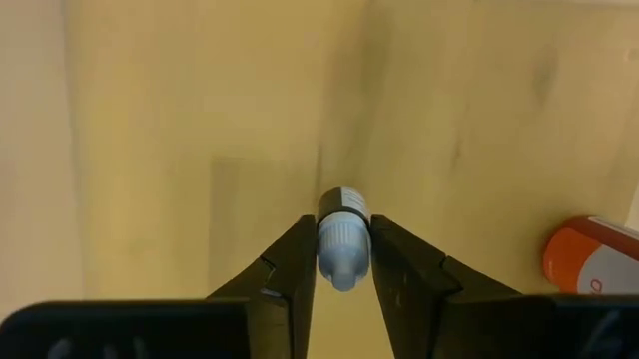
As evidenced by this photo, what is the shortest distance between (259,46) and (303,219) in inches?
2.73

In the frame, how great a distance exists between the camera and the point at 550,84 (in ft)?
0.40

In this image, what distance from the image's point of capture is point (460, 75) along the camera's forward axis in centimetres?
12.3

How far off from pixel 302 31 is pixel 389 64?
0.04 m

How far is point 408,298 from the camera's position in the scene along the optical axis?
0.08m

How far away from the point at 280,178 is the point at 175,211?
4.8 cm

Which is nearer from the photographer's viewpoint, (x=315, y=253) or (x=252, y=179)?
(x=315, y=253)

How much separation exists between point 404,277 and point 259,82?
0.09 metres

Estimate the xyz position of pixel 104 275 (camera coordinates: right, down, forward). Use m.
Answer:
(-0.096, 0.044, 0.146)

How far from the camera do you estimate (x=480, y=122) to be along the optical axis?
0.415ft

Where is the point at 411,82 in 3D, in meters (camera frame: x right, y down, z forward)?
(0.037, -0.037, 0.124)

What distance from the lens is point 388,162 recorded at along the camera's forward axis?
0.13 meters

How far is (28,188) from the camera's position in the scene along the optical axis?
0.14m

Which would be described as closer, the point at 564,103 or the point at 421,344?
the point at 421,344

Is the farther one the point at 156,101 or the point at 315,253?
the point at 156,101

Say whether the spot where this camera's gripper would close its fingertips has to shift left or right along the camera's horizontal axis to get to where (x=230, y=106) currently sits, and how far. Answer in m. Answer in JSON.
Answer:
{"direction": "left", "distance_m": 0.045}

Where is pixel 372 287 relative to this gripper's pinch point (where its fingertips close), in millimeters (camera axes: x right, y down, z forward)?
(14, 30, 34)

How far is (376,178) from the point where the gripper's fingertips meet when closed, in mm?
33

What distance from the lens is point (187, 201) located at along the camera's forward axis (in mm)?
137

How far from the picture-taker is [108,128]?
132 mm

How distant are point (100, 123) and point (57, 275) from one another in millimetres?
75

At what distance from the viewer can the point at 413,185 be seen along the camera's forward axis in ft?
0.43

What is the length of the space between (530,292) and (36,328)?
16.7 centimetres

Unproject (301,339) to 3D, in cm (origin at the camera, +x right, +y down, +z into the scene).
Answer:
(-0.3, 3.5, 6.9)

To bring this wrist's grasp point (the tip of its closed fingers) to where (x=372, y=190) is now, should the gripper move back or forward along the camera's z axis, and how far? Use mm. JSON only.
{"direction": "forward", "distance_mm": 25}
